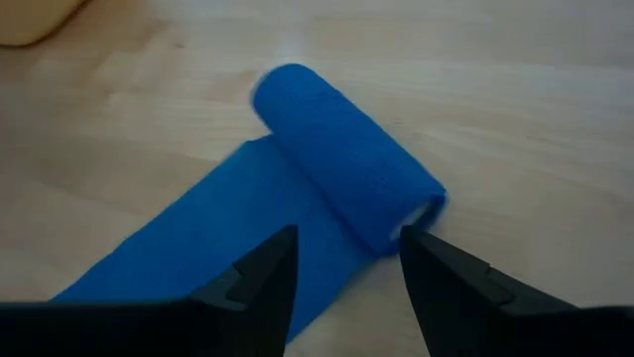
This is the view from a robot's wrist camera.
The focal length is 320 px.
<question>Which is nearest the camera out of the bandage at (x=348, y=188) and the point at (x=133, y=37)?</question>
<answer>The bandage at (x=348, y=188) is in front.</answer>
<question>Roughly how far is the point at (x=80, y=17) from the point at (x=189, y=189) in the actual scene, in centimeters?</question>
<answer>Close to 31.7 centimeters.</answer>
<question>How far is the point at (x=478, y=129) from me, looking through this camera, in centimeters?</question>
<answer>15.4 centimeters.</answer>
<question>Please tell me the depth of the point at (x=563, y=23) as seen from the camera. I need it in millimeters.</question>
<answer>168 millimeters, roughly.</answer>
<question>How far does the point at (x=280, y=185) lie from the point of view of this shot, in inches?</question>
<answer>Roughly 6.5 inches from the viewpoint.</answer>
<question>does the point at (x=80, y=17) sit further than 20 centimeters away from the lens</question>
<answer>Yes</answer>
